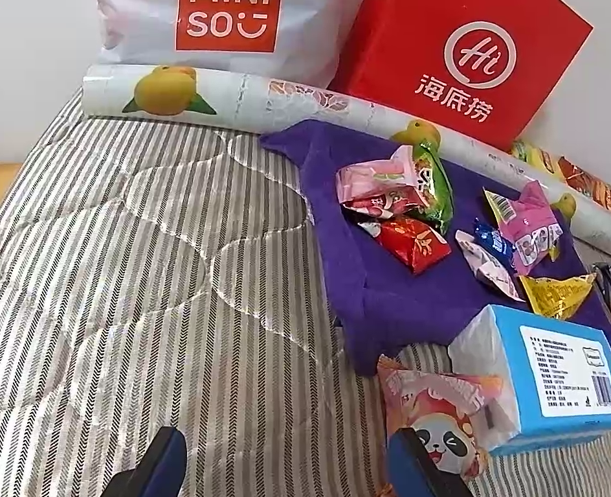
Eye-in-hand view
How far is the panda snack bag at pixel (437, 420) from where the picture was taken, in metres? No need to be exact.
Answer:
0.18 metres
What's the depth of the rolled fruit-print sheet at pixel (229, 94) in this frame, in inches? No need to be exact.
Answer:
13 inches
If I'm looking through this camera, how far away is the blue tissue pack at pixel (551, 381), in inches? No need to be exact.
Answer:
8 inches
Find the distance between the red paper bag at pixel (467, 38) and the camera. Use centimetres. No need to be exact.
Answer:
35 centimetres
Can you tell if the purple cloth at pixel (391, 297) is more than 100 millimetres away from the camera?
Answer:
yep
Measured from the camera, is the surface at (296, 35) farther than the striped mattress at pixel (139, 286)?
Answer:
yep
